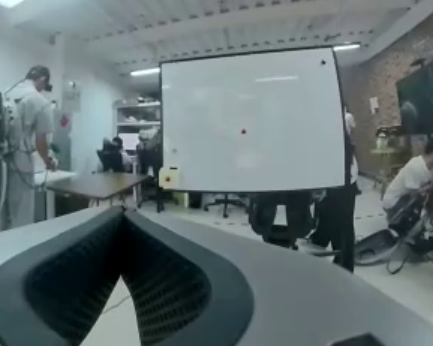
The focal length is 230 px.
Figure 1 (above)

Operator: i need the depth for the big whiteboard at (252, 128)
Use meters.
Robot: 1.57 m
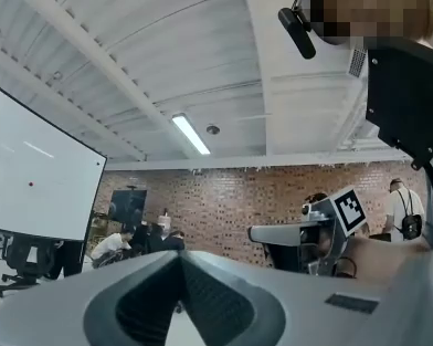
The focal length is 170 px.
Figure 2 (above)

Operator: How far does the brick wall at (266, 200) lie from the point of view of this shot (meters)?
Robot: 3.46 m
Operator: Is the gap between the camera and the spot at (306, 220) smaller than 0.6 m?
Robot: yes
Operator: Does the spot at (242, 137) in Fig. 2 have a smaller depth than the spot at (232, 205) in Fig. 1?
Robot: yes
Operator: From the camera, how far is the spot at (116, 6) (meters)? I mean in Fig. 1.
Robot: 2.39 m
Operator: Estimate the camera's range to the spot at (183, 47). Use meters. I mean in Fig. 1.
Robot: 4.32 m
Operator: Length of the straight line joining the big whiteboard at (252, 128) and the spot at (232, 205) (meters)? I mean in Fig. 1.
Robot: 2.86 m
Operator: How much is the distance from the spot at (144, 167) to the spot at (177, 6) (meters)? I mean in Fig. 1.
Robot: 2.72 m
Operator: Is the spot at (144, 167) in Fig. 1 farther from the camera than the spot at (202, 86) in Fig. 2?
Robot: yes
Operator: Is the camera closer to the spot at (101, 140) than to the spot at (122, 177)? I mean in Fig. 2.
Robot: yes
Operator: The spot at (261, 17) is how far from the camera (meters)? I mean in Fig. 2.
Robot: 1.19 m
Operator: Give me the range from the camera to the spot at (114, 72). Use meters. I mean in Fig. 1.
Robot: 4.52 m
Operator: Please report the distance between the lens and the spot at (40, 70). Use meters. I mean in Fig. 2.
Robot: 1.50 m
